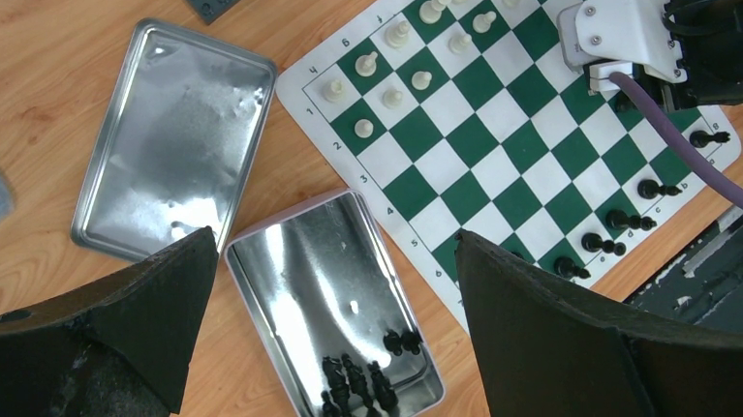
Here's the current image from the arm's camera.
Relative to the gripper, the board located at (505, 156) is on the right.
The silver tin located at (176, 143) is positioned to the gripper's left.
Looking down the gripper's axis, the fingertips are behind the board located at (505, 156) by 7.3 inches.
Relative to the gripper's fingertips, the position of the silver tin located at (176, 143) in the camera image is higher.
